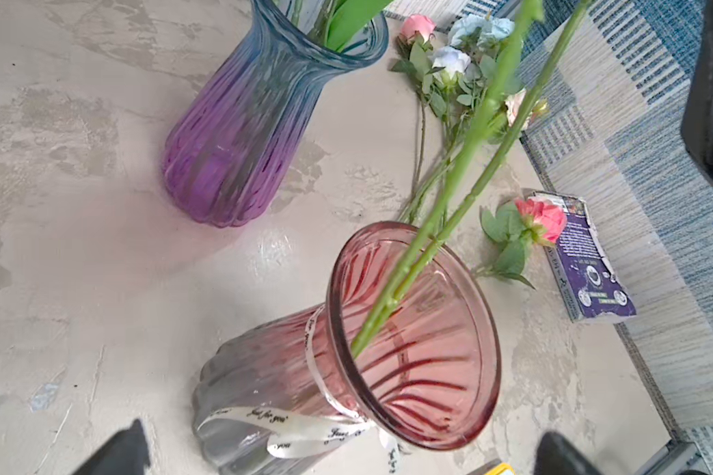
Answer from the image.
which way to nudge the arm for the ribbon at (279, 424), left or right left
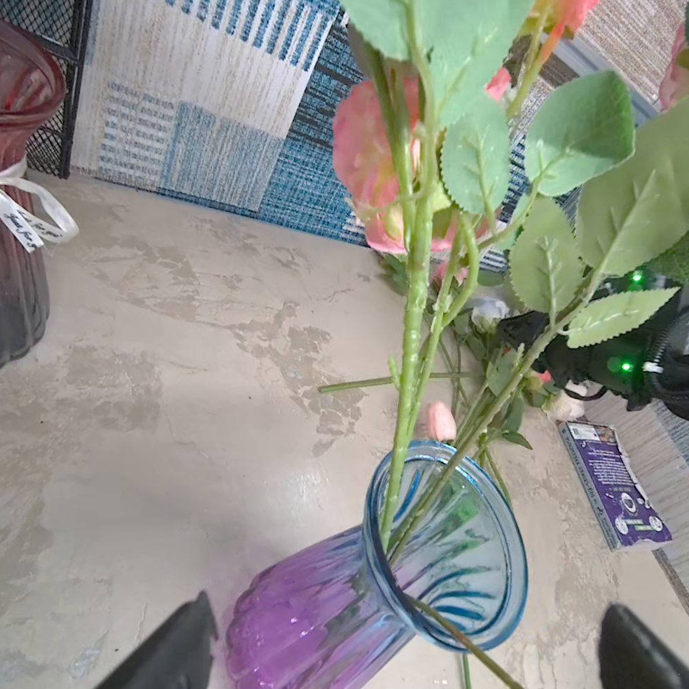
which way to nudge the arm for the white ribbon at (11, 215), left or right left
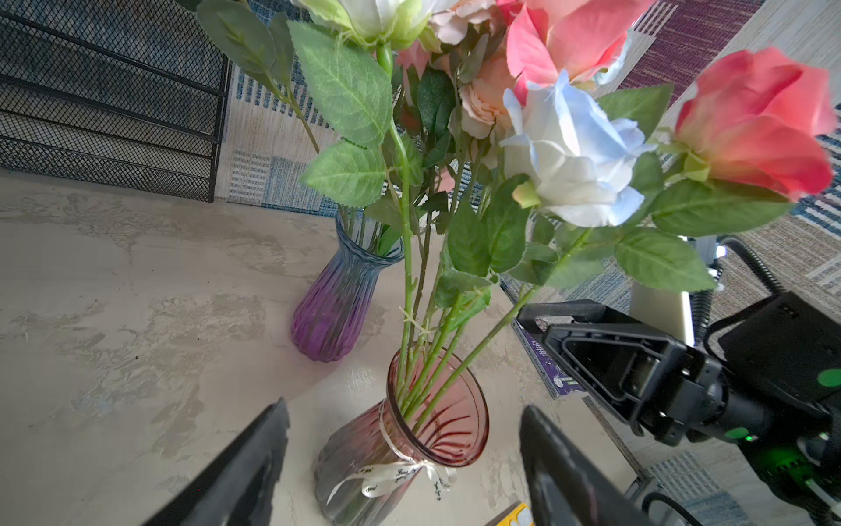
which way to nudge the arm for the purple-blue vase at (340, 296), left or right left
